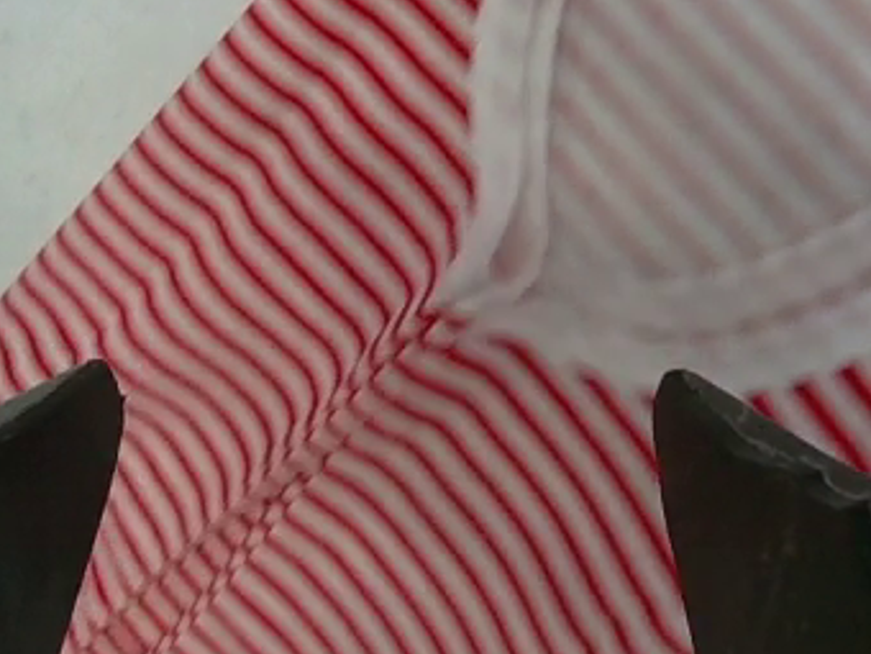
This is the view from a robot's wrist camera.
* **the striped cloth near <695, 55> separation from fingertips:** 115 millimeters
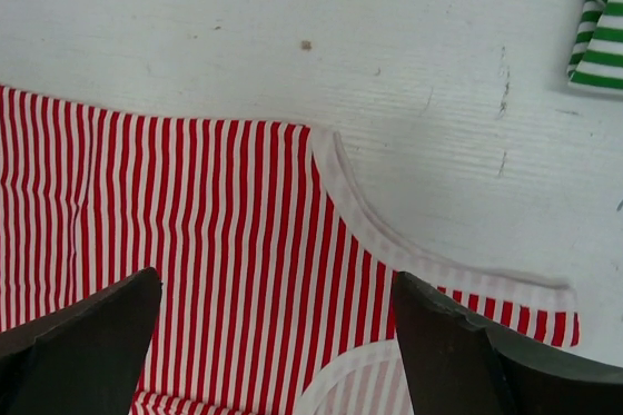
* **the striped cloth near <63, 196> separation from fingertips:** 230 millimeters
